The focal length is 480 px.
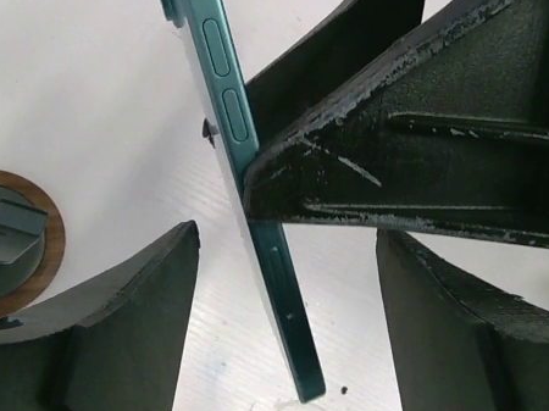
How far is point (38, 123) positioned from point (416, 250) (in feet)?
0.971

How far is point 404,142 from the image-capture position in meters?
0.104

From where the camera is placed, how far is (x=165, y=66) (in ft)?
1.223

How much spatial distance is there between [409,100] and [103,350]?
0.077 meters

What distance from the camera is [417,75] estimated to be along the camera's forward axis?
0.099 meters

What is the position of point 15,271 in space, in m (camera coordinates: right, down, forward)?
(-0.157, 0.040, 0.296)

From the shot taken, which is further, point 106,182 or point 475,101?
point 106,182

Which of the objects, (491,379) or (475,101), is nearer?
(491,379)

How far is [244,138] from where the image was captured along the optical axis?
0.335 feet

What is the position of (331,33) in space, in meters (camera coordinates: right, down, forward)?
(0.020, -0.062, 0.168)

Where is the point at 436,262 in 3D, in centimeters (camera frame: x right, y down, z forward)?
(3.7, 1.3, 10.8)

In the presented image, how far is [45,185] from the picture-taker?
32.2 centimetres

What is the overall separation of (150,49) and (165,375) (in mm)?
308

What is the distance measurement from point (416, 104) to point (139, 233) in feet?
0.892

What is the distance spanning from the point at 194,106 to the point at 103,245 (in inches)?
4.97

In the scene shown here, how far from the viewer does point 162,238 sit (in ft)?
0.432

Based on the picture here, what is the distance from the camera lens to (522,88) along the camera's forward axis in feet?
0.342

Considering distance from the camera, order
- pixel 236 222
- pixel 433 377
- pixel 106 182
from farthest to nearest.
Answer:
pixel 236 222 → pixel 106 182 → pixel 433 377

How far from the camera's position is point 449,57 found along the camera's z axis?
0.324ft

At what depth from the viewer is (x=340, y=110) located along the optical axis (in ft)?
0.327

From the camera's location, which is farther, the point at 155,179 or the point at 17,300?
the point at 155,179

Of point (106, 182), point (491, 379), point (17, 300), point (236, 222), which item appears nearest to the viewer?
point (491, 379)

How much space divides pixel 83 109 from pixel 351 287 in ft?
0.812
